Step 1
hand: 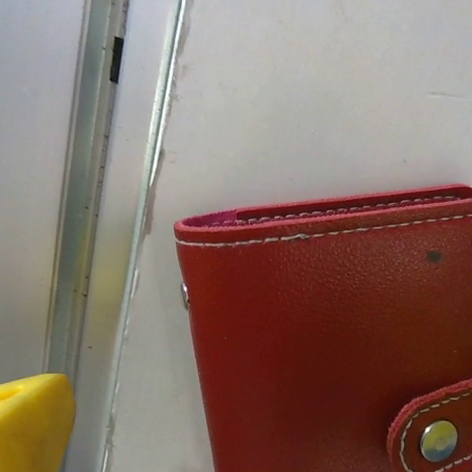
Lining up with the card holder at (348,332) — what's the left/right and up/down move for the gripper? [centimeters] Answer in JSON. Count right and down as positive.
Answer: {"right_cm": 1, "down_cm": -2}
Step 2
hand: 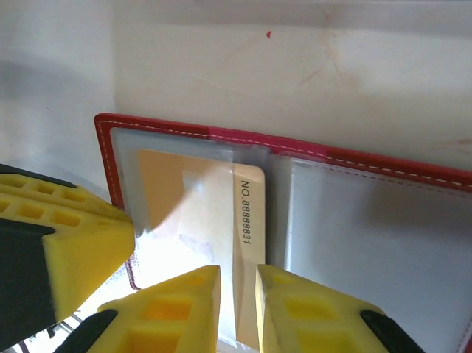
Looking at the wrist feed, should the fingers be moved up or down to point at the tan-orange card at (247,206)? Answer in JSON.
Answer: {"answer": "up"}
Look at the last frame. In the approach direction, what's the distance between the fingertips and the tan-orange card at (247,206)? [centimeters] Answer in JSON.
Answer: {"answer_cm": 1}
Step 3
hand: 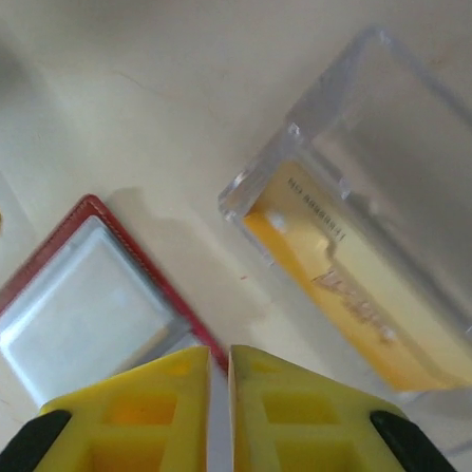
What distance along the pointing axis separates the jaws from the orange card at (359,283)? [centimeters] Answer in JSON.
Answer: {"answer_cm": 4}
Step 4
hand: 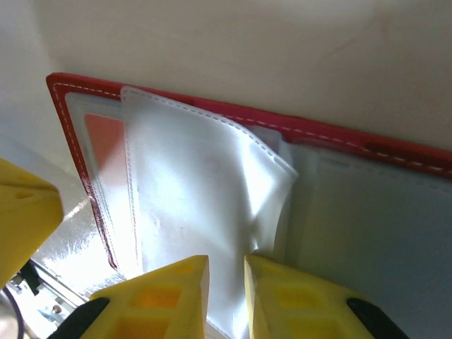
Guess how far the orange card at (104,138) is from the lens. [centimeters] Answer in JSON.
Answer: {"answer_cm": 10}
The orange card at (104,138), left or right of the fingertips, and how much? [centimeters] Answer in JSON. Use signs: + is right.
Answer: {"right_cm": -4}
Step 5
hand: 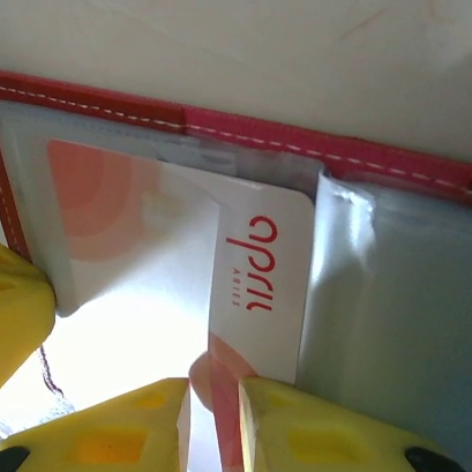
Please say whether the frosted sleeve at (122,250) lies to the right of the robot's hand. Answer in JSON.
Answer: {"answer": false}
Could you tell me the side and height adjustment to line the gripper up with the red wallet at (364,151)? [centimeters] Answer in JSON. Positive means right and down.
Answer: {"right_cm": 2, "down_cm": -5}
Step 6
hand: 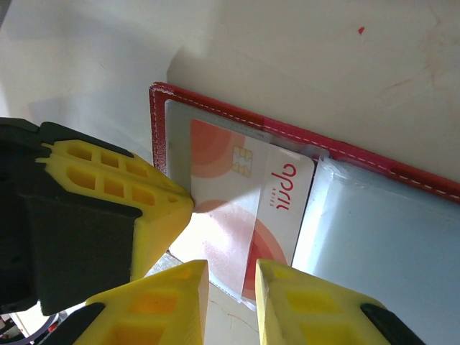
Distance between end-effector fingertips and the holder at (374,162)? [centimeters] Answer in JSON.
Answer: {"answer_cm": 6}
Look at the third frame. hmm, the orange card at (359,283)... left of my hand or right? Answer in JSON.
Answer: {"answer": "right"}
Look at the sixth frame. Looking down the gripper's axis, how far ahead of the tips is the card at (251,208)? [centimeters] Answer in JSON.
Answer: {"answer_cm": 3}
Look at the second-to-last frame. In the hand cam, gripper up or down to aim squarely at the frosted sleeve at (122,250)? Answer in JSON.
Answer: {"answer": "up"}
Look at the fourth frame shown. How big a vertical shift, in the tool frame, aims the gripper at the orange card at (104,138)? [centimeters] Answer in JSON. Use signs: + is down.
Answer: {"down_cm": -4}
